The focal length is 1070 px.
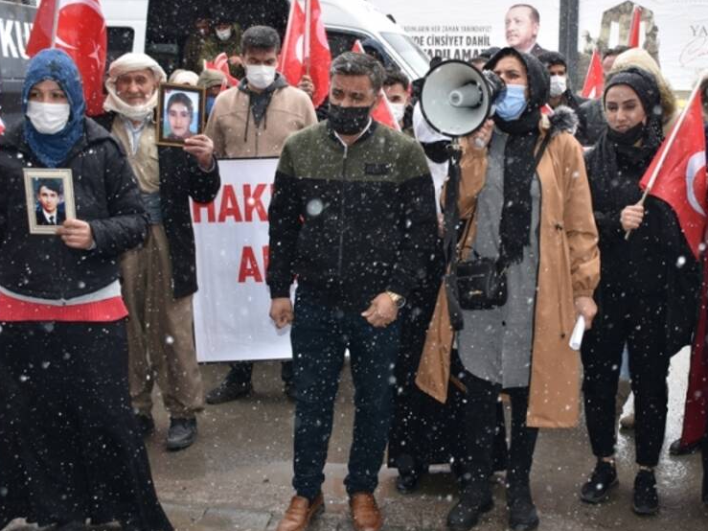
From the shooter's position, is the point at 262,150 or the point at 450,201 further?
the point at 262,150

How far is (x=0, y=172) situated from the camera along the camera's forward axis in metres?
4.35

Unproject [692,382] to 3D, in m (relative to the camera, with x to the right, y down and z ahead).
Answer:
(1.54, 0.53, 4.76)

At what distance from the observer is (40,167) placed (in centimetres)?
433

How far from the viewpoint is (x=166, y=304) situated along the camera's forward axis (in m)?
5.69

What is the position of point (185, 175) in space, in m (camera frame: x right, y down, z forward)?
(-0.85, -0.46, 5.52)

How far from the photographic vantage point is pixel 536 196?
14.2 ft

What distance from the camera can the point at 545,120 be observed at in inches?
170

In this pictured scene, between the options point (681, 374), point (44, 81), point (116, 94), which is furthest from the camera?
point (681, 374)

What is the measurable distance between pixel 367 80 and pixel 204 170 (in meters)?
1.23

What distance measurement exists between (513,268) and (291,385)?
8.31ft

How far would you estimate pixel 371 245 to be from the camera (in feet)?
14.2

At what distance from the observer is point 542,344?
4.35m

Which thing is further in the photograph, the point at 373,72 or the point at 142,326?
the point at 142,326

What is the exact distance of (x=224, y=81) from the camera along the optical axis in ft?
23.9

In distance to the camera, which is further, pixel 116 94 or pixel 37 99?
pixel 116 94

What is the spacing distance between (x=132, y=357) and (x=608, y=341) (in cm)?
250

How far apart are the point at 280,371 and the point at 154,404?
938mm

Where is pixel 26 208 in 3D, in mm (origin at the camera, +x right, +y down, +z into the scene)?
(-1279, -223, 4298)

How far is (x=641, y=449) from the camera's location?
473cm

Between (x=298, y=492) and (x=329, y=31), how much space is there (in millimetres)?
6551

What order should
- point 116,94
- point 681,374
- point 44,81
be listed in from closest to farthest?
point 44,81 < point 116,94 < point 681,374

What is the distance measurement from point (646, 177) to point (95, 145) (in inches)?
91.2
